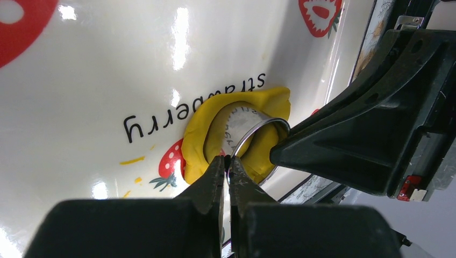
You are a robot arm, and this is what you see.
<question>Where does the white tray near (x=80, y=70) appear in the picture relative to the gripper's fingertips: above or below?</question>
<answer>In the picture, the white tray near (x=80, y=70) is above the gripper's fingertips.</answer>
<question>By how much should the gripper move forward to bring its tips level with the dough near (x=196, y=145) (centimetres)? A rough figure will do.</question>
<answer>1 cm.</answer>
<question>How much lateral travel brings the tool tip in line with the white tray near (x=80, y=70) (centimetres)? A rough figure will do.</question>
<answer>6 cm to the left, approximately.</answer>
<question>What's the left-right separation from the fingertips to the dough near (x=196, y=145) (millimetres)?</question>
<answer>Best guess: 20 mm to the left.</answer>
